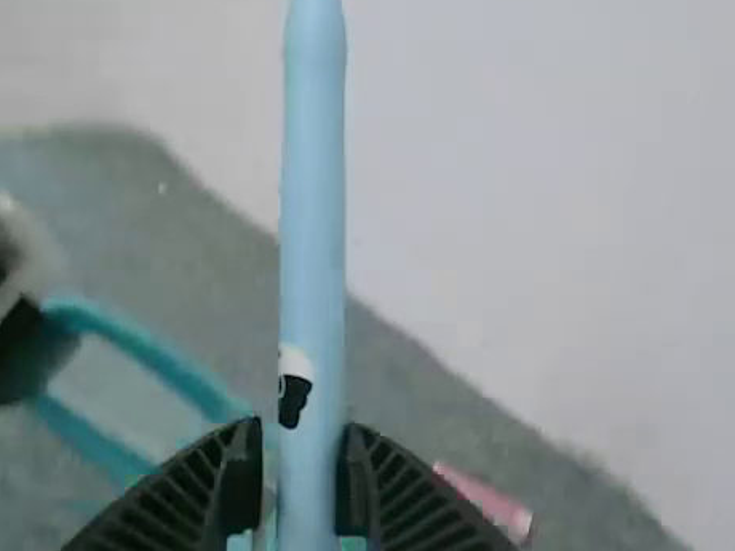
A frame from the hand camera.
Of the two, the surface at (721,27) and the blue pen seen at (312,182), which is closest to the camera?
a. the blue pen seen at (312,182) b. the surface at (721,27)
a
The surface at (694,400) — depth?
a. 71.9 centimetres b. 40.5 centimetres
b
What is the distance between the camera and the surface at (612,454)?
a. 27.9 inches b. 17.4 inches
b
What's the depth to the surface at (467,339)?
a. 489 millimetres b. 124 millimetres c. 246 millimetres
a
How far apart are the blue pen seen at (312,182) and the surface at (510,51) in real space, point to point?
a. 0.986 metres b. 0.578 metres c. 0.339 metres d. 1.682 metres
c
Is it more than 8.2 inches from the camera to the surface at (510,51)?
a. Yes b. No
a
